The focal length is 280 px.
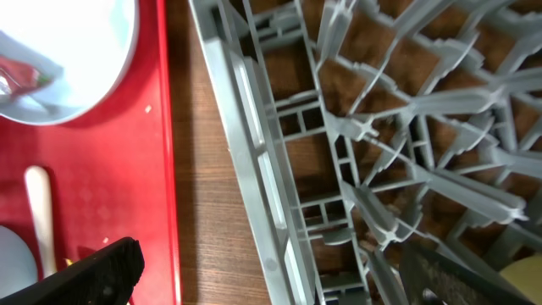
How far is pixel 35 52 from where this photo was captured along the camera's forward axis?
0.24m

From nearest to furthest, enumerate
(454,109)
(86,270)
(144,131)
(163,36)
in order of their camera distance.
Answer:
(86,270) < (454,109) < (163,36) < (144,131)

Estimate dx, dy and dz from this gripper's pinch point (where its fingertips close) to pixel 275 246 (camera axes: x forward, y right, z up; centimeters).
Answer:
(3.9, 0.4, -1.2)

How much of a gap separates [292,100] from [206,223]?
0.13 meters

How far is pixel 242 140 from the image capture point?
0.415 ft

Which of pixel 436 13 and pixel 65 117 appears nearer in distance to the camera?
pixel 436 13

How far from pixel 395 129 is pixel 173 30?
193 mm

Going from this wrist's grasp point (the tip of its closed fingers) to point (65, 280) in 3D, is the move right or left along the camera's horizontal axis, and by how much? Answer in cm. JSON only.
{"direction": "left", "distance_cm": 4.7}

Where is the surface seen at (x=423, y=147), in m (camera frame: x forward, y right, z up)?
(0.197, 0.112, 0.003)

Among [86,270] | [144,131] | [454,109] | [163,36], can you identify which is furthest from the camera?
[144,131]

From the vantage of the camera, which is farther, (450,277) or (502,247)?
(502,247)

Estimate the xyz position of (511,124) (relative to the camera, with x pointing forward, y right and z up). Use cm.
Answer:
(18.3, 16.4, 1.8)

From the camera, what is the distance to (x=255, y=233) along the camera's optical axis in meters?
0.13

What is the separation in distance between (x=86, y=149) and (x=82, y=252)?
102mm

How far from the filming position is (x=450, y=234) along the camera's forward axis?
0.21m

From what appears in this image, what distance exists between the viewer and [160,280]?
0.26 m

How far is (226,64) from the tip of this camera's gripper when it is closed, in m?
0.08

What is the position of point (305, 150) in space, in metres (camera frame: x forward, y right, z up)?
(0.220, 0.030, 0.001)

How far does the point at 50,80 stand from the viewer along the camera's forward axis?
0.791 ft

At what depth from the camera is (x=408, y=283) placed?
8.8cm

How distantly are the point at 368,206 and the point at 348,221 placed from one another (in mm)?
31

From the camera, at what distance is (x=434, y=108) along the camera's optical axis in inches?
7.40

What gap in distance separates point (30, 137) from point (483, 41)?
0.39 meters

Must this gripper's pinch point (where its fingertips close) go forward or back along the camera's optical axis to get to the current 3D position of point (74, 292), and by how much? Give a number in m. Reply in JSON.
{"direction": "back", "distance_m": 0.031}

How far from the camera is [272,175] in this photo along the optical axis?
15.3cm

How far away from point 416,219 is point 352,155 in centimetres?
6.4

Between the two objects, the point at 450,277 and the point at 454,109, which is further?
the point at 454,109
